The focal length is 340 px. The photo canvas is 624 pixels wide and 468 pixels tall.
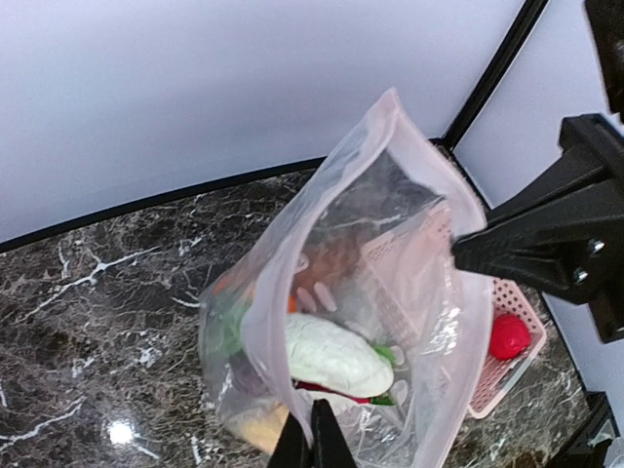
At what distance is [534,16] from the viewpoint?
447 mm

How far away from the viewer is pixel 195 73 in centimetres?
39.1

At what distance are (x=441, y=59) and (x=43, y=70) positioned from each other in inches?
24.91

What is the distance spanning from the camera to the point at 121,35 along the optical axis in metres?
0.30

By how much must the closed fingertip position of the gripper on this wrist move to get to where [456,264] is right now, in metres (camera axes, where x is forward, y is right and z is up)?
(0.042, 0.064, 0.041)

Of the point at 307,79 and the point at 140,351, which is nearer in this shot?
the point at 140,351

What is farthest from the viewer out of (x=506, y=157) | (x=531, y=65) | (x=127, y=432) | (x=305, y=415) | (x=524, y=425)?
(x=506, y=157)

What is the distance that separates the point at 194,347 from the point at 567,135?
46.1 cm

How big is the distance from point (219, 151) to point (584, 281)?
1.711 ft

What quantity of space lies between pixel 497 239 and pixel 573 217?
0.03 meters

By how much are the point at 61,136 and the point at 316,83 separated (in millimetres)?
389

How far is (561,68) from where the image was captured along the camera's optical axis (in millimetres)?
455

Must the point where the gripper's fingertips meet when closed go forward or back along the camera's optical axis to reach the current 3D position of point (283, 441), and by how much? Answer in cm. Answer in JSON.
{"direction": "back", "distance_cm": 2.3}

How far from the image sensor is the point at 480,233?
124mm

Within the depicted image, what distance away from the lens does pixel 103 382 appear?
37.5 cm

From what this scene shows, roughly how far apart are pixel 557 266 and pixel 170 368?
44.3 cm

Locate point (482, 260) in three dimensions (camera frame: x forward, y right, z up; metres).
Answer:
(0.128, 0.076, -0.011)

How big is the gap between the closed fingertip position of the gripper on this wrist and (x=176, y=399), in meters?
0.38

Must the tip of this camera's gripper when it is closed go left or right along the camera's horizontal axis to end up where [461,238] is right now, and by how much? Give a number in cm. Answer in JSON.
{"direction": "right", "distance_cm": 6.4}

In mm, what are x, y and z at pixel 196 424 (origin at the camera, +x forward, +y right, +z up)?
(375, -140, -248)

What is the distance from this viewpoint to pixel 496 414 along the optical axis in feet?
1.43

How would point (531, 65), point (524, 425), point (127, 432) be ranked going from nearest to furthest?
point (127, 432), point (524, 425), point (531, 65)

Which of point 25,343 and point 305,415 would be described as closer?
point 305,415

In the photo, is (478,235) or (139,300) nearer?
(478,235)

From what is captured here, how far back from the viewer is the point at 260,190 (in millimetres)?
576

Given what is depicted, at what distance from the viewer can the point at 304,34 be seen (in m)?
0.40

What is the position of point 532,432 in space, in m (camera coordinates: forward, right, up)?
(0.422, 0.405, -0.348)
